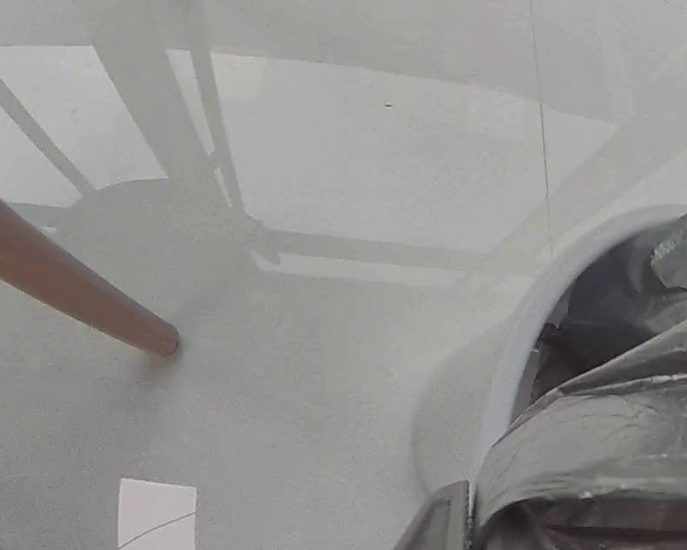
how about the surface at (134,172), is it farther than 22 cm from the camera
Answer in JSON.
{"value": true}
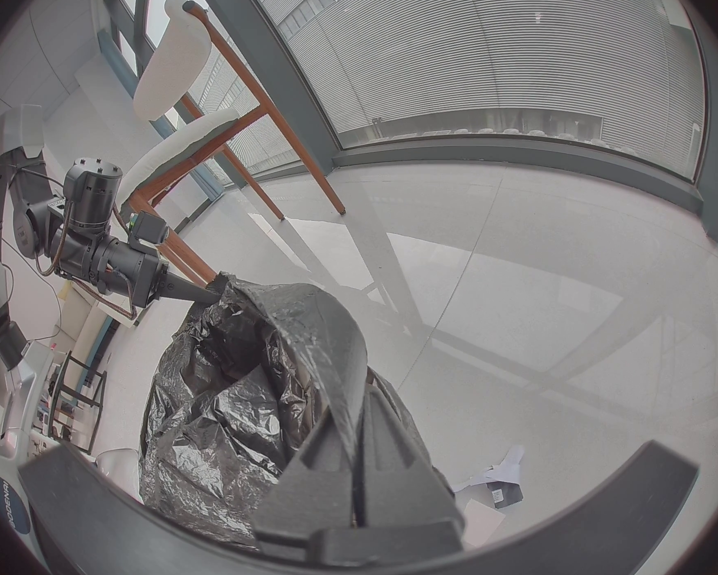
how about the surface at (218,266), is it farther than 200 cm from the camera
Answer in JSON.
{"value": false}
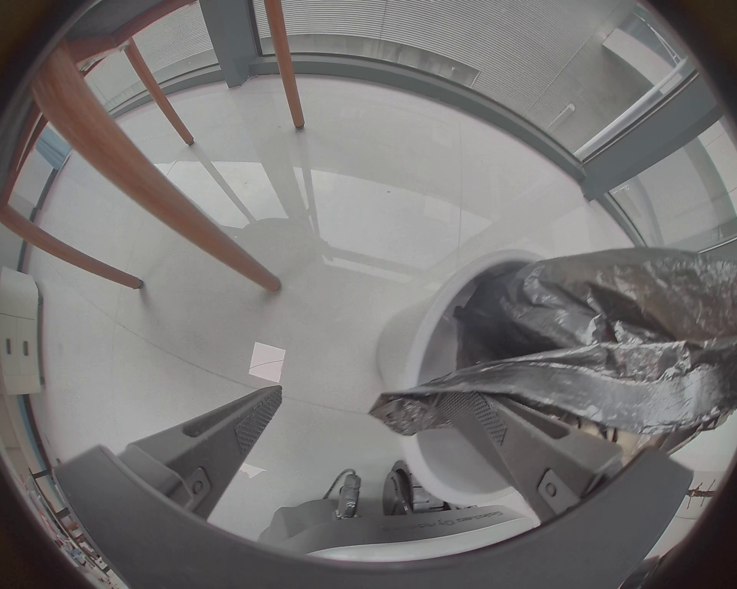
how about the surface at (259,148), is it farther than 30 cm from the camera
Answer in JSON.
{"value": true}
